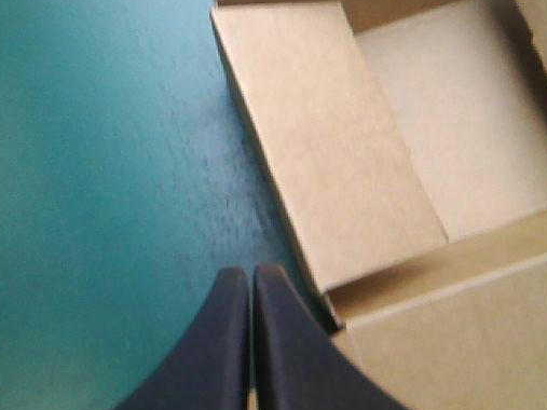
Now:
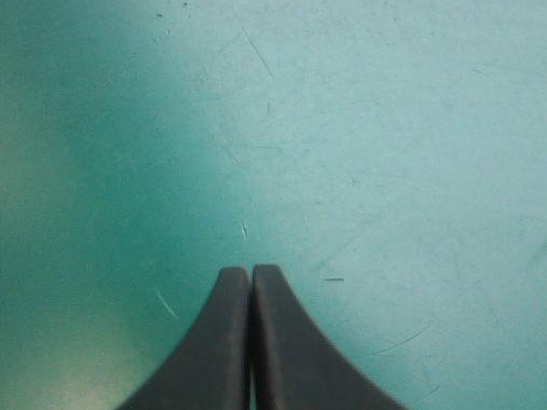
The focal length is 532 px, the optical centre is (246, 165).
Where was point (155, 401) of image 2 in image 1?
on the gripper
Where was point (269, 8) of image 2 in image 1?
hidden
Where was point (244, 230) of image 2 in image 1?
out of view
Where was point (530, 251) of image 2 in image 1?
out of view
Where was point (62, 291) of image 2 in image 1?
out of view
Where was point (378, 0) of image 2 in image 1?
hidden
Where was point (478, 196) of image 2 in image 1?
out of view
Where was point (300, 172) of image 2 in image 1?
out of view
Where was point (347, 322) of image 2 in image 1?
out of view
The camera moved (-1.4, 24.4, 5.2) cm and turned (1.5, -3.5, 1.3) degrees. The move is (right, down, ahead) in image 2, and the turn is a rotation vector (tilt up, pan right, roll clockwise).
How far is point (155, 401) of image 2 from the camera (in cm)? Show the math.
Match in image 1: it moves with the camera, so can't triangulate
Estimated depth ≈ 6.9 cm
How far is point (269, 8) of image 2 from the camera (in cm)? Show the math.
Match in image 1: hidden, so can't triangulate
Estimated depth ≈ 29.7 cm
